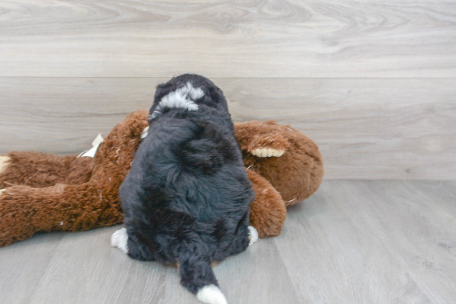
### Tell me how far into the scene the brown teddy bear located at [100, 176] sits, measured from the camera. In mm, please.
approximately 674 mm

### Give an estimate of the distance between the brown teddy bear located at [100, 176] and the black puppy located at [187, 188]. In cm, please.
approximately 17.5 cm

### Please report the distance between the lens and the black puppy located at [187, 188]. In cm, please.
approximately 55.3 cm

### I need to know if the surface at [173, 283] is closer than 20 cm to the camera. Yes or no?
no

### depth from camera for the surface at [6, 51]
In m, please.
approximately 0.759 m

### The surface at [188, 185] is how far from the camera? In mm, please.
approximately 554 mm

